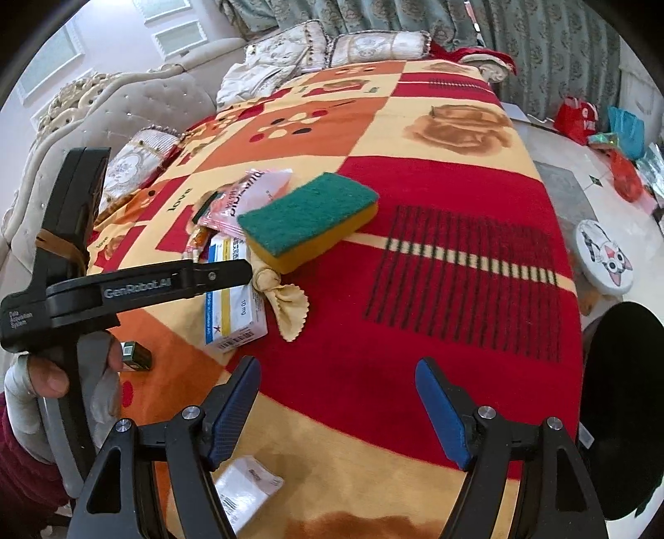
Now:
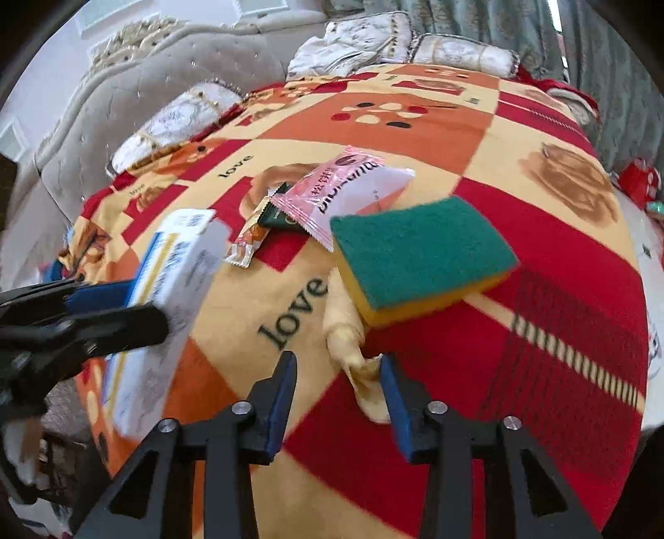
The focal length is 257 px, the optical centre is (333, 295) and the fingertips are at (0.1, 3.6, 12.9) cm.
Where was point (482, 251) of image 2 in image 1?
[349, 200]
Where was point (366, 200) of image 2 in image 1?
[263, 199]
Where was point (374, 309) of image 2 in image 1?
[276, 258]
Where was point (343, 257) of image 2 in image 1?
[250, 236]
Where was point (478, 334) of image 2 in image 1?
[359, 258]
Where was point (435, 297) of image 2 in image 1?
[316, 239]
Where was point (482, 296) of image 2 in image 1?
[359, 234]
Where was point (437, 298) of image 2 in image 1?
[318, 239]
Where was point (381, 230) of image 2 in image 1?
[273, 212]
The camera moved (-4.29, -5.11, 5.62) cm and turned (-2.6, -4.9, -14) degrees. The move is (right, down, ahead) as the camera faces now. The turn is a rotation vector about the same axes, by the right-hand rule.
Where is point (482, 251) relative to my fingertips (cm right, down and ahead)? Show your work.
In image 1: (349, 200)
Lens distortion: too large to triangulate
Depth ≈ 12.5 cm
Right of the camera ≈ 8.3 cm
Down from the camera ≈ -2.5 cm
From the fingertips = (right, down, depth) − fingertips = (8.3, -2.5, 12.5) − (0.1, 3.6, 12.9) = (8.2, -6.1, -0.4) cm
Between the fingers? no
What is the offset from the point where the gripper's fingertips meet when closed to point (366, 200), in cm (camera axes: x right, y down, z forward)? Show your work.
In image 1: (263, 199)
Lens distortion: too large to triangulate
Depth ≈ 16.3 cm
Right of the camera ≈ 2.2 cm
Down from the camera ≈ -6.3 cm
From the fingertips = (right, down, depth) − fingertips = (2.2, -6.3, 16.3) − (0.1, 3.6, 12.9) = (2.1, -9.9, 3.4) cm
Between the fingers? no
